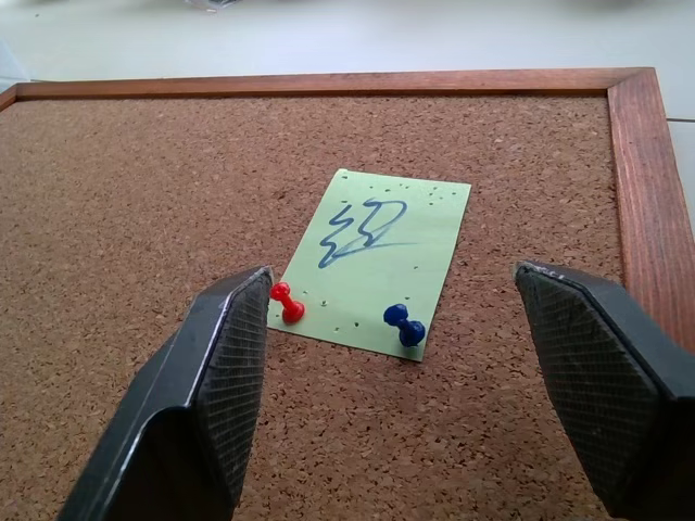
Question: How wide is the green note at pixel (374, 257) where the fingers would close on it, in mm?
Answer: 53

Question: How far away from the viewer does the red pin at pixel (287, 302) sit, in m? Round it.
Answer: 0.13

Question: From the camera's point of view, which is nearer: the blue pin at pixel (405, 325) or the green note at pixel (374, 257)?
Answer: blue pin

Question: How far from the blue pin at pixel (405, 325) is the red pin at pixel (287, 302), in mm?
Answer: 37

